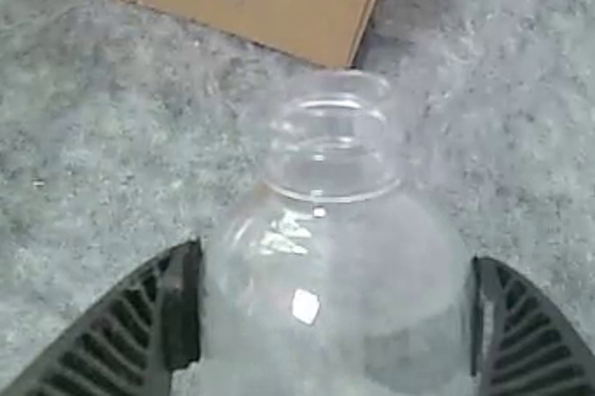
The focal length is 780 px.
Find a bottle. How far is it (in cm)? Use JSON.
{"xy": [337, 321], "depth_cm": 13.0}
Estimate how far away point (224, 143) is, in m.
0.23
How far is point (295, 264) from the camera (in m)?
0.14
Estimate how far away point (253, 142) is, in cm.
23.3
